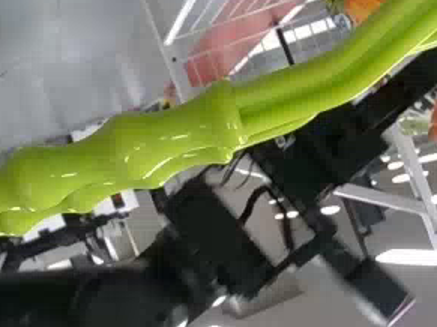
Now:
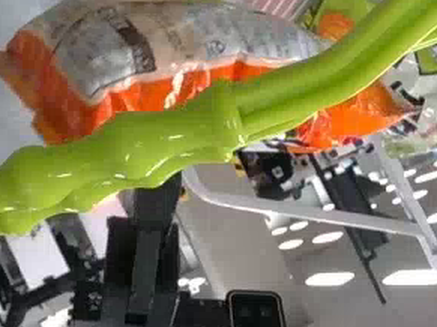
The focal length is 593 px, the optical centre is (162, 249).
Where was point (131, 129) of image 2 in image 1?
moved
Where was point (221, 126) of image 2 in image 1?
moved
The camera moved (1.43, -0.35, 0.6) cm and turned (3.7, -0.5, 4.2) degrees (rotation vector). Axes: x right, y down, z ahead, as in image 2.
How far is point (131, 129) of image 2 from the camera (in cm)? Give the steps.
Same point in image 1: it moved, so can't triangulate
Depth ≈ 12.4 cm
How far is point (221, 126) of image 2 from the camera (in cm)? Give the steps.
Same point in image 1: it moved, so can't triangulate
Depth ≈ 12.5 cm
